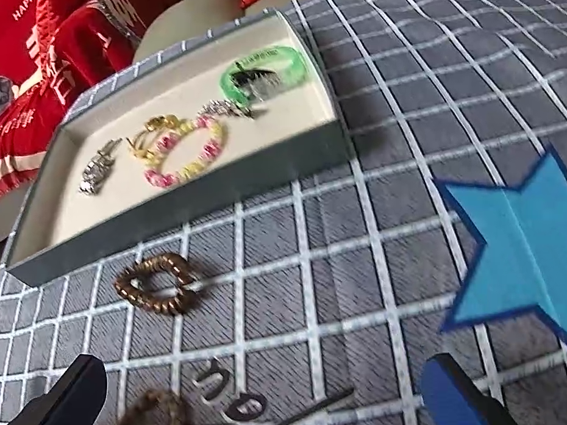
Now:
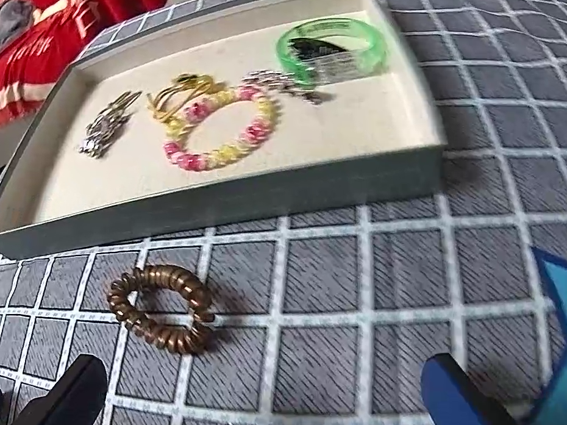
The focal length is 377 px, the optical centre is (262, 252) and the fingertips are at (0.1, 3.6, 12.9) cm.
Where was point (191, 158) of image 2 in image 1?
[165, 178]
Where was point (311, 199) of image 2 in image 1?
[255, 184]
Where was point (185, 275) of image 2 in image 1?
[172, 256]
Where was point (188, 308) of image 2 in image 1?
[175, 282]
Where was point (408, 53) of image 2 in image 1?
[319, 63]
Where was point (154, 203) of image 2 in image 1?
[142, 211]
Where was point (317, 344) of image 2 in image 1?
[272, 284]
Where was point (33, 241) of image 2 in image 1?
[51, 262]
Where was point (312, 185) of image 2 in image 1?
[250, 172]
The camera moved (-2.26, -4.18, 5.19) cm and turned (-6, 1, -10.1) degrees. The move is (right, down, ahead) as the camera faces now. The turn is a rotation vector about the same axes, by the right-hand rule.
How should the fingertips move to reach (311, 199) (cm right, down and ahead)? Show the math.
Match in image 1: (255, 184)
Lens distortion: small
Without the rotation = (255, 184) rotated by (6, -1, 10.1) degrees = (264, 142)
Parallax in y = 142 − 199 = -57 px
Pixels from centre = 142 − 252 = -110 px
Depth = (focal length × move down − pixels from centre × move ahead) ÷ parallax = (377 × (-4.18) − (-110) × 5.19) ÷ (-57) = (-1575.86 − (-570.9)) ÷ (-57) = -1004.96 ÷ (-57) = 17.6 cm
Right of the camera = (x − centre x) × depth ÷ focal length = (311 − 262) × 17.6 ÷ 377 = 2.3 cm
Down from the camera = (y − centre y) × depth ÷ focal length = (199 − 252) × 17.6 ÷ 377 = -2.5 cm
From the fingertips = (right, down, depth) − fingertips = (2.3, -2.5, 17.6) − (0.1, 3.6, 12.9) = (2.2, -6.1, 4.7) cm
Would closing now pinch that exact spot? no
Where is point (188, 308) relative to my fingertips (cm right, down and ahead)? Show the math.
Match in image 1: (175, 282)
Lens distortion: small
Without the rotation = (175, 282) rotated by (6, -1, 10.1) degrees = (168, 226)
Parallax in y = 226 − 308 = -82 px
Pixels from centre = 226 − 252 = -26 px
Depth = (focal length × move down − pixels from centre × move ahead) ÷ parallax = (377 × (-4.18) − (-26) × 5.19) ÷ (-82) = (-1575.86 − (-134.94)) ÷ (-82) = -1440.92 ÷ (-82) = 17.6 cm
Right of the camera ≈ -3.6 cm
Down from the camera ≈ 2.7 cm
From the fingertips = (right, down, depth) − fingertips = (-3.6, 2.7, 17.6) − (0.1, 3.6, 12.9) = (-3.7, -0.9, 4.7) cm
Would closing now pinch that exact spot? no
